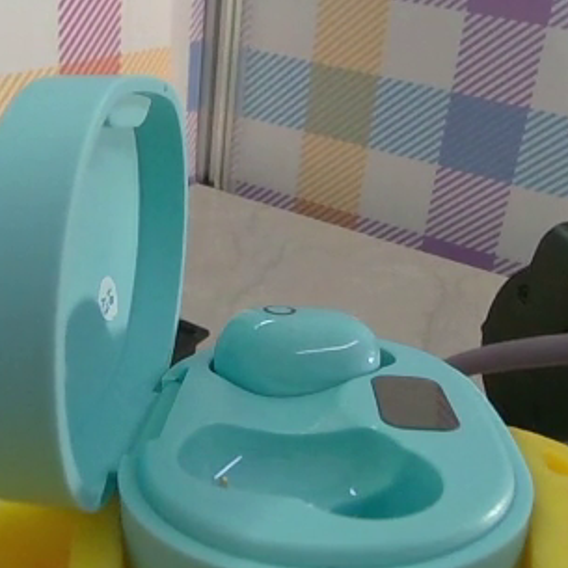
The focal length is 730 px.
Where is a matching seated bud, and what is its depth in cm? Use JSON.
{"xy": [297, 354], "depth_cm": 8.5}
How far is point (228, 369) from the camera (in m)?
0.09
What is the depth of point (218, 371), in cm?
8.8
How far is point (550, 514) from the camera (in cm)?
6.5
